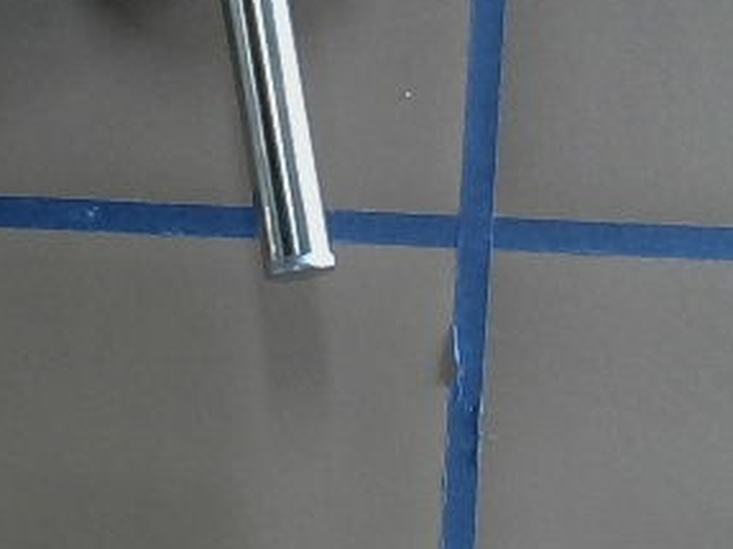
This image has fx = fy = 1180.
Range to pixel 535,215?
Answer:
36.5 centimetres
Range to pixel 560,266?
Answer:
36.4 centimetres
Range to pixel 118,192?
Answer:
36.2 centimetres
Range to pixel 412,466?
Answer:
36.1 centimetres
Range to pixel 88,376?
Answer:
36.0 centimetres
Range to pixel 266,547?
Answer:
35.9 centimetres
